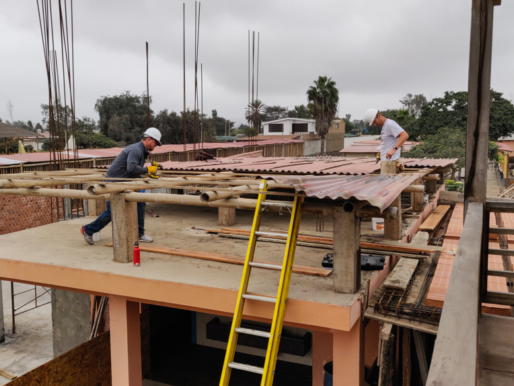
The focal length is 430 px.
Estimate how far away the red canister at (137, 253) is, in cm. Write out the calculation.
Opposite edges: (136, 241), (136, 266)
Actual size ≈ 31.5 cm
Size in pixels = 266 - 241 = 25 px
Distance = focal length · actual size / size in pixels = 430 · 31.5 / 25 = 541.8 cm
